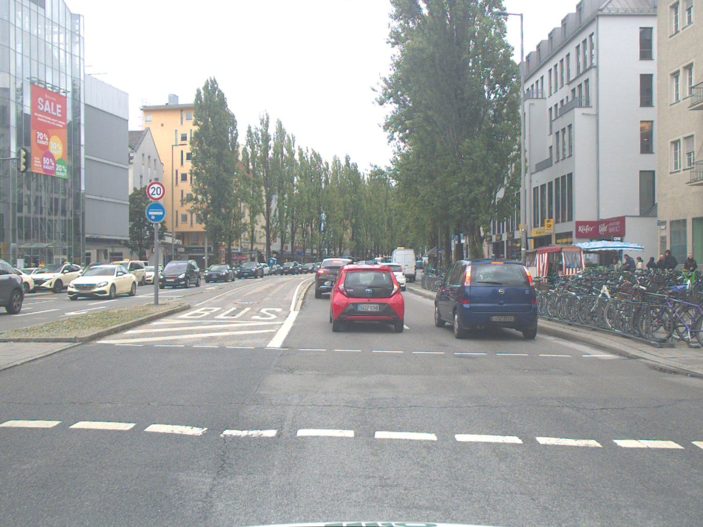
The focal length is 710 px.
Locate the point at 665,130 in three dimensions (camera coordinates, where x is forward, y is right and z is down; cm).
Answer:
(4347, 1917, -776)

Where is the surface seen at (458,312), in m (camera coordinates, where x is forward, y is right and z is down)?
(14.64, 2.22, 0.97)

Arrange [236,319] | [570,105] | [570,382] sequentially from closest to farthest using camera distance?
1. [570,382]
2. [236,319]
3. [570,105]

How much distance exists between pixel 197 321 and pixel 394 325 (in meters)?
5.45

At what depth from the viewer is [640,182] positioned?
53.7 metres

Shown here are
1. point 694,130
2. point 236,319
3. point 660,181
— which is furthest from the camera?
point 660,181

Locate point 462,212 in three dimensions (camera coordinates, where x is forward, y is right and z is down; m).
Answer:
(52.09, 8.10, -3.55)

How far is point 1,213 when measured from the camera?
53061mm

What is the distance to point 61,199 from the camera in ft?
198

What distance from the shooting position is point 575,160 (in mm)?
53872

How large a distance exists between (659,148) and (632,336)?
34.4m

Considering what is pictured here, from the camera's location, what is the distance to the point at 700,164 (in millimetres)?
39452

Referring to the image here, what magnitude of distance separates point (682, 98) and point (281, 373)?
128 feet

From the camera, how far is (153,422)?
6.88 meters

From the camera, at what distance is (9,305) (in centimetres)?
2175

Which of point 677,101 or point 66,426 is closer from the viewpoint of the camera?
point 66,426

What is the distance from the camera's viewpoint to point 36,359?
36.1ft

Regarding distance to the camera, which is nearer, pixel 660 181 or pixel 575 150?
pixel 660 181

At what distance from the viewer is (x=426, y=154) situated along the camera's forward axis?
5197 cm

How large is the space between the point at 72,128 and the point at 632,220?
46.5 m

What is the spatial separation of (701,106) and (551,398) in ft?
116

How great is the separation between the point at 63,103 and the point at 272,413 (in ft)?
198
